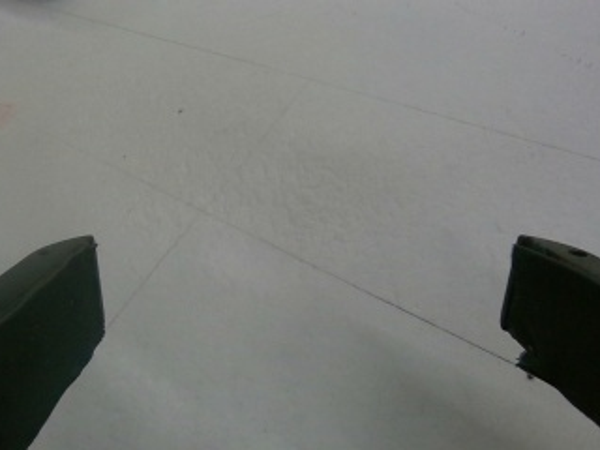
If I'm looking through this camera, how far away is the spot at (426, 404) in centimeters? approx. 12.8 cm
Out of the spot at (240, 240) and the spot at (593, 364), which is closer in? the spot at (593, 364)
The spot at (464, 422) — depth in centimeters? approx. 12.5 cm
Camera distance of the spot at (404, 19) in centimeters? approx. 23.4 cm
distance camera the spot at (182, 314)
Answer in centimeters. approx. 14.9 cm
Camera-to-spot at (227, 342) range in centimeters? approx. 14.2 cm
